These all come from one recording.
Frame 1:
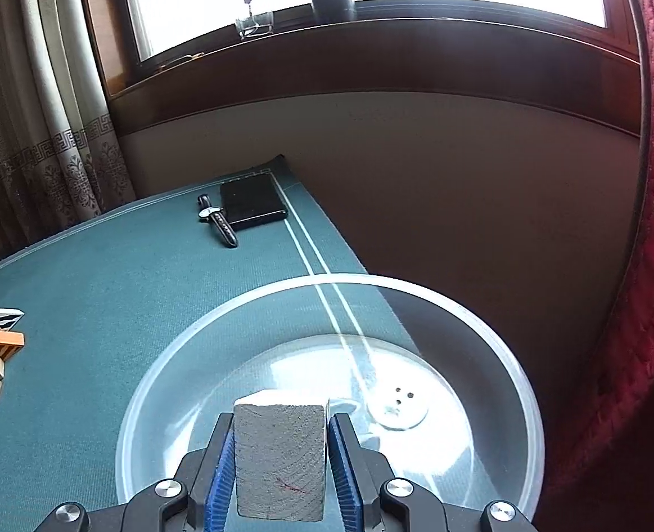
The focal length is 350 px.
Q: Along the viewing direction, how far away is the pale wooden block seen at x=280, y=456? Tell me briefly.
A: About 10 centimetres from the camera.
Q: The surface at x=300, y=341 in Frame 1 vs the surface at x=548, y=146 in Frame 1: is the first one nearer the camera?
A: yes
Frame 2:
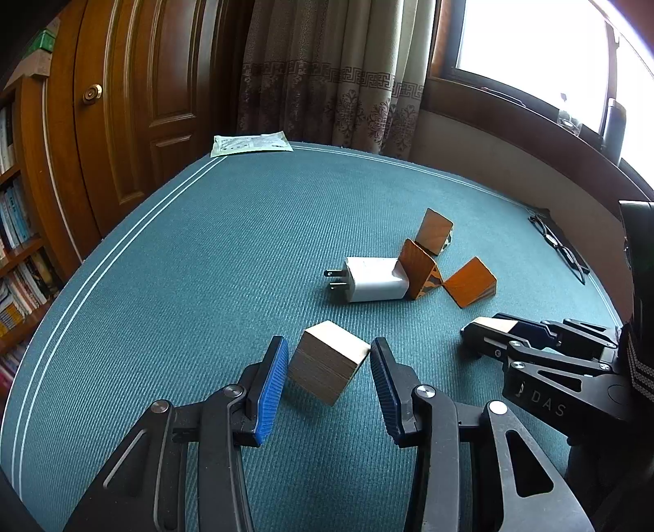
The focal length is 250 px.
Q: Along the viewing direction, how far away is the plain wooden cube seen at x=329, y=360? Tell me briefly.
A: It's about 11 centimetres away.
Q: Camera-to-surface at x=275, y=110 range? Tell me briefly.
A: About 67 centimetres from the camera.
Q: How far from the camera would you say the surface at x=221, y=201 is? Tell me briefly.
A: I'd say 26 centimetres.
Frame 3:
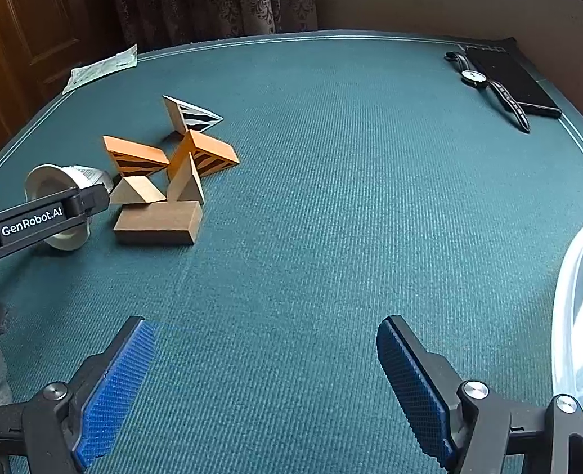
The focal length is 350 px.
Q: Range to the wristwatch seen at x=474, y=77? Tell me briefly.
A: 33 centimetres, roughly.
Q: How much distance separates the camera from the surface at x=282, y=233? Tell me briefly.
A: It's about 22 centimetres away.
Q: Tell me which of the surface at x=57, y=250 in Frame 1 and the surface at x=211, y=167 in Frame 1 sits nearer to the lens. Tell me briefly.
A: That would be the surface at x=57, y=250 in Frame 1.
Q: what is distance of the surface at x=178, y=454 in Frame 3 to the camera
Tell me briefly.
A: Roughly 13 centimetres.
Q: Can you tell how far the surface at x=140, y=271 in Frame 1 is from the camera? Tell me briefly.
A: It's 36 centimetres away.
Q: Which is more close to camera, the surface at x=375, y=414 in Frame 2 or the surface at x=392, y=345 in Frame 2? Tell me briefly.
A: Looks like the surface at x=375, y=414 in Frame 2.
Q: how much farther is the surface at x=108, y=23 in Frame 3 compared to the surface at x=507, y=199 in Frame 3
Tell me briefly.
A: It's 65 centimetres deeper.
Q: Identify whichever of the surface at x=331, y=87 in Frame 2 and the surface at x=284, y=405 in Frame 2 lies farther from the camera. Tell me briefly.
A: The surface at x=331, y=87 in Frame 2 is farther.
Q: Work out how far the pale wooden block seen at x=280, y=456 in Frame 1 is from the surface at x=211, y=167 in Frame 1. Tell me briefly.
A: Around 67 centimetres, point to point.
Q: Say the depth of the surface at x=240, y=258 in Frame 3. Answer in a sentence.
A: The camera is 21 centimetres from the surface at x=240, y=258 in Frame 3.
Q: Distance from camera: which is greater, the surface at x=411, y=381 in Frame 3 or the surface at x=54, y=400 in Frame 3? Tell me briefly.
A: The surface at x=411, y=381 in Frame 3, by depth.
